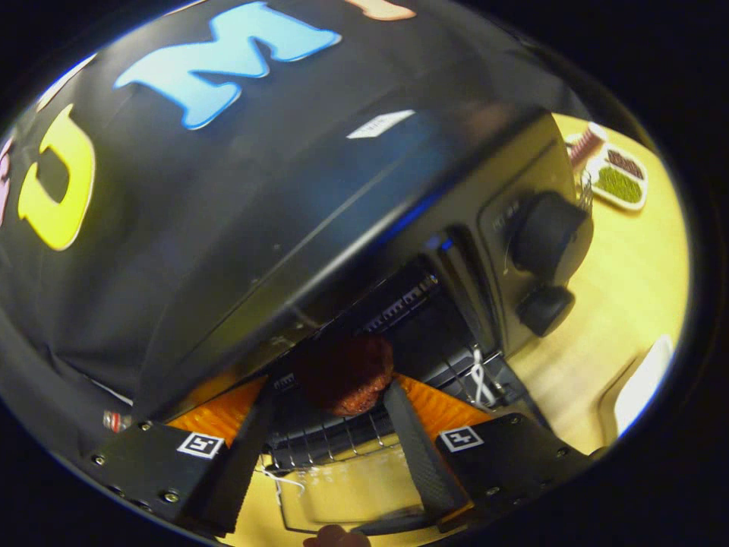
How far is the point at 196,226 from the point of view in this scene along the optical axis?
0.300 meters

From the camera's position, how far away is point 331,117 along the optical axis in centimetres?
28.6

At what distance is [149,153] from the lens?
0.210 metres

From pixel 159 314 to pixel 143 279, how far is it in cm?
8.7

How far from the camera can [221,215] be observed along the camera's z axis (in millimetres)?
307

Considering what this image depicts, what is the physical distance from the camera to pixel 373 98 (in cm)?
28.3

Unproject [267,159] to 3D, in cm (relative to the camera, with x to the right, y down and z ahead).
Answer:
(-13.1, -18.7, 29.3)

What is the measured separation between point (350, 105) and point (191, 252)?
363 millimetres

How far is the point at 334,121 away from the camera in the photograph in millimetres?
291

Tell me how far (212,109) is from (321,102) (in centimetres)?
16.5

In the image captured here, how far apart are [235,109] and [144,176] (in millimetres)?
183

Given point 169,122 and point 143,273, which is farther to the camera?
point 143,273

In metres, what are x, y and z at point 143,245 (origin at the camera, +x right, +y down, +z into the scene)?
(-0.362, -0.057, 0.275)

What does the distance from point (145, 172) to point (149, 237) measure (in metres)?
0.127

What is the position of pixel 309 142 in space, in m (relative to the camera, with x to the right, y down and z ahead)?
(-0.070, -0.216, 0.297)

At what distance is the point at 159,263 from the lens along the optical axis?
30.0 centimetres

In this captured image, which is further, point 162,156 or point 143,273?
point 143,273

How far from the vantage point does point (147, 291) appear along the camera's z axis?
1.013ft

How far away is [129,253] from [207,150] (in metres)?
0.246

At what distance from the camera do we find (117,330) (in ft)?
0.934
